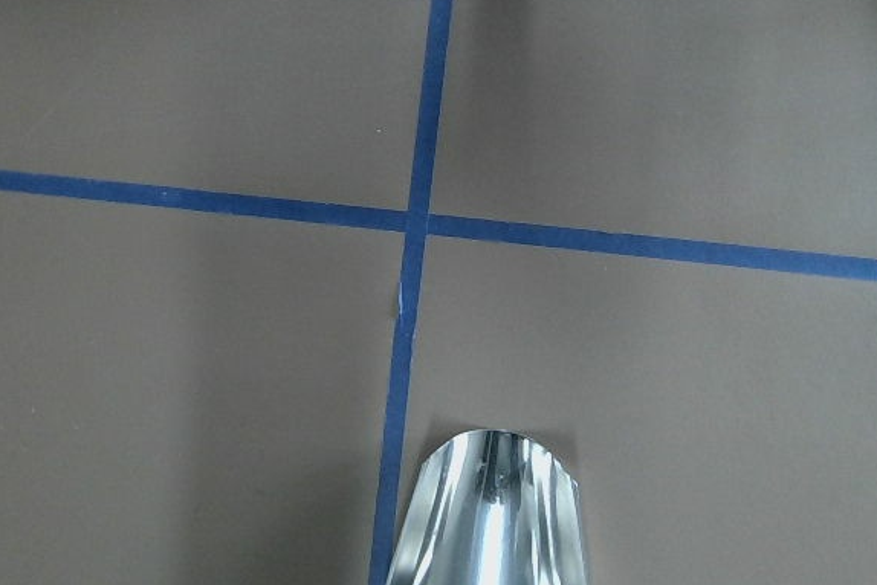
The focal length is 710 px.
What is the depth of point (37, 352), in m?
0.350
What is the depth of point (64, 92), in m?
0.343
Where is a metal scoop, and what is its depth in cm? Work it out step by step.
Location: (488, 578)
Edge pixels: (398, 546), (582, 546)
Size in pixels = 582 − 398 = 184 px
Actual size ≈ 8.6 cm
Depth = focal length × actual size ÷ size in pixels = 710 × 8.6 ÷ 184 = 33.2 cm
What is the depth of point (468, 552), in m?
0.323
